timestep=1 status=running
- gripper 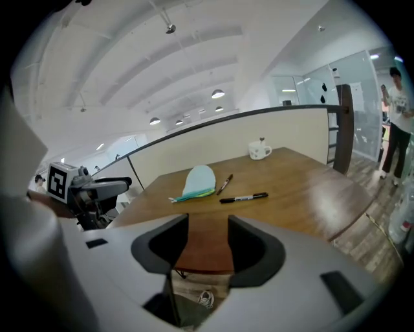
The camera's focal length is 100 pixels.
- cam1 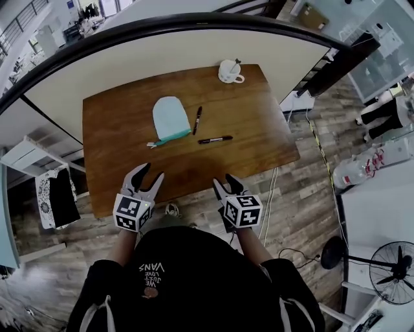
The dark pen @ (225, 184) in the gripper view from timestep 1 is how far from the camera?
38.7 cm
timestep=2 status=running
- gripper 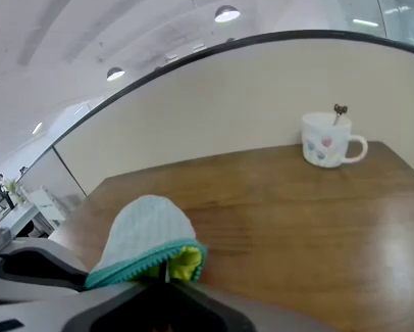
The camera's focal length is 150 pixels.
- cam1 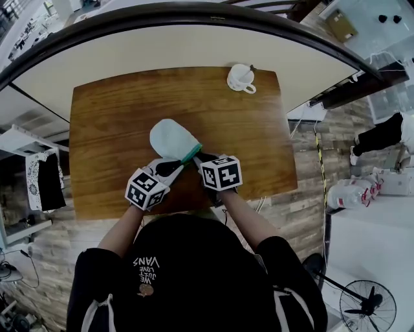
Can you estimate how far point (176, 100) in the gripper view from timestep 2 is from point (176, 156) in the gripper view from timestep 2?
17.1 cm
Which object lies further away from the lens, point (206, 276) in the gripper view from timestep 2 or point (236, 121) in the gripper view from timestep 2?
point (236, 121) in the gripper view from timestep 2
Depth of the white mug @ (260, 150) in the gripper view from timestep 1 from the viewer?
48.9 cm
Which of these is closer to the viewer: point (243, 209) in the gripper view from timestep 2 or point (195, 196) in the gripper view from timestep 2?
point (243, 209) in the gripper view from timestep 2
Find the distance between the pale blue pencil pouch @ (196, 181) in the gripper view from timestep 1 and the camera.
41.5 cm
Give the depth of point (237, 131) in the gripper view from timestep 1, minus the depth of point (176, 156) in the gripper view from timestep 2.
9.9 cm
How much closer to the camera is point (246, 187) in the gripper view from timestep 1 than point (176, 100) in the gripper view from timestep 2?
7.7 cm
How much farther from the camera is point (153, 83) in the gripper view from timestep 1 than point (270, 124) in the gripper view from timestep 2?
225.9 cm
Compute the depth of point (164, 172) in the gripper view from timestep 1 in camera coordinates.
75.6 cm
